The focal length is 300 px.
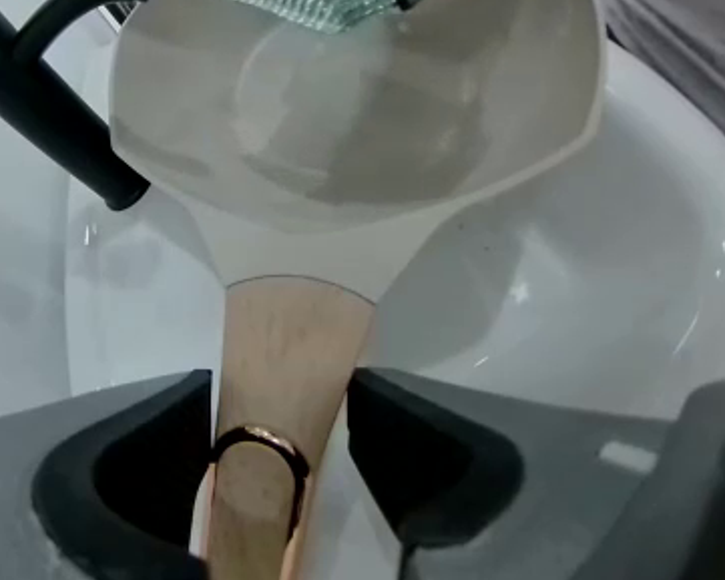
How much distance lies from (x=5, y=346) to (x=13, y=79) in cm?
14.0

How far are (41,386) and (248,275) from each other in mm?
138

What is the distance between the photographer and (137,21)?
12.0 centimetres

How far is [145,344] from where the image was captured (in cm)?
13.5

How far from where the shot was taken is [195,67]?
0.535 ft

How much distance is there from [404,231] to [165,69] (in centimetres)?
20.1

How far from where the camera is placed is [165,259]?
148mm

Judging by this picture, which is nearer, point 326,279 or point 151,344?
point 326,279

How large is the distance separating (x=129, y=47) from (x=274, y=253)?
188 mm

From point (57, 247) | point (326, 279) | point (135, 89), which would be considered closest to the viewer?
point (326, 279)

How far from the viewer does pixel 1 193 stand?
4.10 inches

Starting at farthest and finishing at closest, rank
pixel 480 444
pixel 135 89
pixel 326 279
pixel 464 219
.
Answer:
pixel 464 219, pixel 135 89, pixel 326 279, pixel 480 444

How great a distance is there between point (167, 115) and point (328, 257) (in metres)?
0.151

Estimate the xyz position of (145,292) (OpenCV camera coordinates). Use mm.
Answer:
(-120, 6, 143)

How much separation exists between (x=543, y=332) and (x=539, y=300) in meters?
0.024

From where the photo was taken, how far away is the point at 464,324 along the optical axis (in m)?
0.231

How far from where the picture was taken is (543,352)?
226 millimetres

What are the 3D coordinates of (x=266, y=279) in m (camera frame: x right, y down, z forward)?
(-0.033, -0.003, 0.102)

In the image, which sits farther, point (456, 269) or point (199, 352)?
point (456, 269)

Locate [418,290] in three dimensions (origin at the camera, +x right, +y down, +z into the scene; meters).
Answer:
(0.042, 0.000, 0.236)

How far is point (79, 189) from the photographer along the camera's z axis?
0.159m

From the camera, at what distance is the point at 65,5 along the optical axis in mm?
51

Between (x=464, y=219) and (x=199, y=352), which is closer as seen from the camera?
(x=199, y=352)
